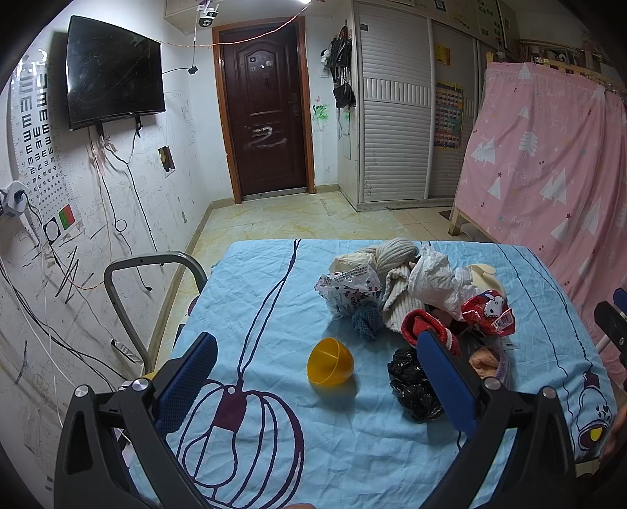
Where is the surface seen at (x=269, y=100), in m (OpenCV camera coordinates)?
(-0.465, -1.699, 1.990)

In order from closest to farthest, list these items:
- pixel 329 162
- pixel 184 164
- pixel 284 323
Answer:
pixel 284 323 → pixel 184 164 → pixel 329 162

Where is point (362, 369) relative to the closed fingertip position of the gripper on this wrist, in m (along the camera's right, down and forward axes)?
(0.044, 0.059, 0.074)

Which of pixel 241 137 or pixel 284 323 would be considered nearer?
pixel 284 323

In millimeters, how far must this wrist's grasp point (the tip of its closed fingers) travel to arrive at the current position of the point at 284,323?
130

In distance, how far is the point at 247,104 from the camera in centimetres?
195.7

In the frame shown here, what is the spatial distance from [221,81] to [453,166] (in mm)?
2481

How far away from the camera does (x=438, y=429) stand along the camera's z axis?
0.477ft

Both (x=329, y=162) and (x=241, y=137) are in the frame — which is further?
(x=329, y=162)

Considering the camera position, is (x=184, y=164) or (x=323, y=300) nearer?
(x=323, y=300)

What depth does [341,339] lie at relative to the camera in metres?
0.23

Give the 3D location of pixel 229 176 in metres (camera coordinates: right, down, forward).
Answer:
(-0.908, -0.960, 2.324)

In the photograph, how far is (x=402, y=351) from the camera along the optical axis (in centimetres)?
19.5

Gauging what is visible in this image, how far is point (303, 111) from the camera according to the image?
205.0cm

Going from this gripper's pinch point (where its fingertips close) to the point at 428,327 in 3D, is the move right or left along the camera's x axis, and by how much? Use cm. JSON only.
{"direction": "right", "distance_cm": 8.9}

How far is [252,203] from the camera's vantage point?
2.47 m

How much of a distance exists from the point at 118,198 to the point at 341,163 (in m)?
2.02

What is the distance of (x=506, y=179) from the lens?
1110mm

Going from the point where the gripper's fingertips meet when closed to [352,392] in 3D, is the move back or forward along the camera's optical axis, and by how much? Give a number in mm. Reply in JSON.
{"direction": "forward", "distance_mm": 56}

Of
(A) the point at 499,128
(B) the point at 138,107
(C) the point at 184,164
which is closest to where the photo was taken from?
(B) the point at 138,107

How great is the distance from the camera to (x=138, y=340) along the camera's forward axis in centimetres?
50.2

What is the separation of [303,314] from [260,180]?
2483mm

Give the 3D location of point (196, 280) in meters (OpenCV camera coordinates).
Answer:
(-0.234, 0.028, 0.438)

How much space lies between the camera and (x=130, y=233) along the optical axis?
0.93 meters

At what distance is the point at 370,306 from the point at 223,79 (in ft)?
8.32

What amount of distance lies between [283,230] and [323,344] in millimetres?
1815

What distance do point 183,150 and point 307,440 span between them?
86.96 inches
